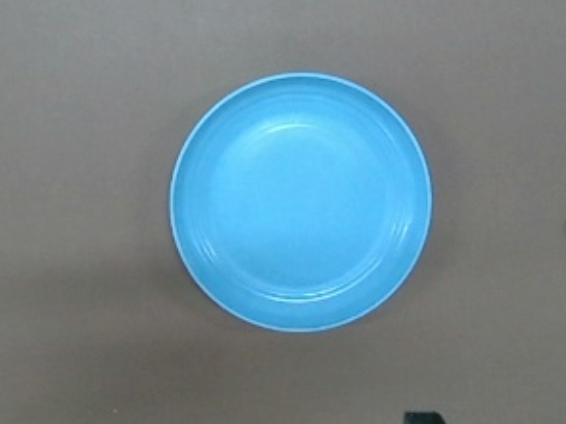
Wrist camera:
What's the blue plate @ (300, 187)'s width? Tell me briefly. 7.7 inches, roughly.
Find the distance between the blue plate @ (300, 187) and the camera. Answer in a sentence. That's 22.8 inches.
